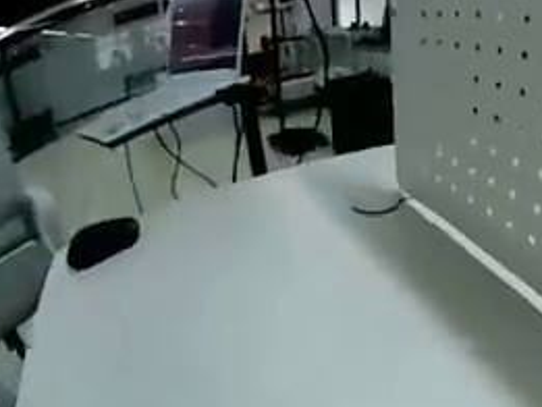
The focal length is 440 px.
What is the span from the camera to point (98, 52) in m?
5.877

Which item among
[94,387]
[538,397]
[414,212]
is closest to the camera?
[538,397]

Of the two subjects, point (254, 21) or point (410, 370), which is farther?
point (254, 21)

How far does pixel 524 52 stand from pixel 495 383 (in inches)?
8.55

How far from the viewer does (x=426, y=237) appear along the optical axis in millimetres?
389

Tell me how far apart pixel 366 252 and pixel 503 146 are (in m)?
0.156

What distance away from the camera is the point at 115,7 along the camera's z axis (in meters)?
5.721

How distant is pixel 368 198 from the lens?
0.488 metres

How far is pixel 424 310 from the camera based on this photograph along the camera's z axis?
0.979ft

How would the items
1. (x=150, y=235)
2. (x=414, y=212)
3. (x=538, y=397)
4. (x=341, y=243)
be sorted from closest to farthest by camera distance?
1. (x=538, y=397)
2. (x=341, y=243)
3. (x=414, y=212)
4. (x=150, y=235)

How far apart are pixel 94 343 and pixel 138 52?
20.840 ft

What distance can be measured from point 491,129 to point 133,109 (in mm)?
676

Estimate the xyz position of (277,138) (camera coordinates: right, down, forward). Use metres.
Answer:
(0.029, -0.493, 3.317)

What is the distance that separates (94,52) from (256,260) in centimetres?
651.9

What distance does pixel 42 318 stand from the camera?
16.52 inches

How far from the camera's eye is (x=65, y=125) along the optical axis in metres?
6.053

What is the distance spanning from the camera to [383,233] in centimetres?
41.2

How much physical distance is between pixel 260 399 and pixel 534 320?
0.654 feet

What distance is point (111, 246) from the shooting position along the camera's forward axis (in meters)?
0.501

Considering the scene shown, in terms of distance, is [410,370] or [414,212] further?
[414,212]

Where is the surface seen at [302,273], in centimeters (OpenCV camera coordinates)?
(2.7, 6.0, 37.6)

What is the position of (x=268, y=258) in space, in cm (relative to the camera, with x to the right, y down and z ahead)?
(-0.2, 5.1, 41.1)

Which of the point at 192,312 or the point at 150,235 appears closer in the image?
the point at 192,312
